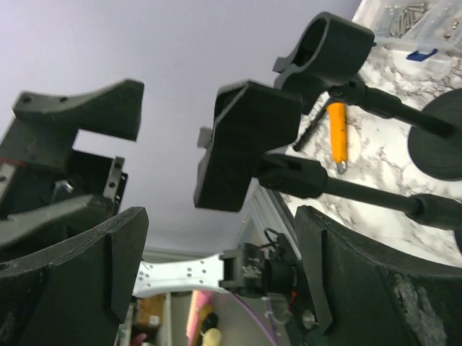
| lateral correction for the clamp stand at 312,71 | right |
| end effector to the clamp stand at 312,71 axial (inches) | 4.9 |
